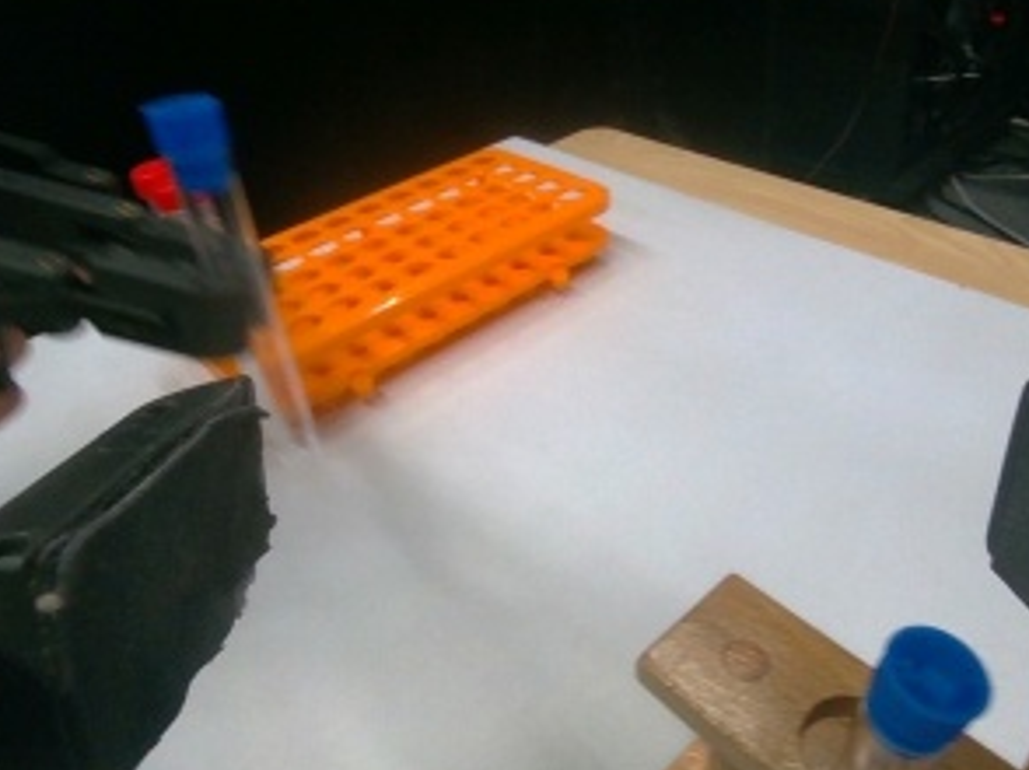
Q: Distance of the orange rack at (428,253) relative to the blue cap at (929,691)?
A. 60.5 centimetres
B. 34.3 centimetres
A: B
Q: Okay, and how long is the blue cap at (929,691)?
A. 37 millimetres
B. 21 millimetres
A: B
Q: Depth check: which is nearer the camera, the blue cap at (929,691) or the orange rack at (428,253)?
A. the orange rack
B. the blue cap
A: B
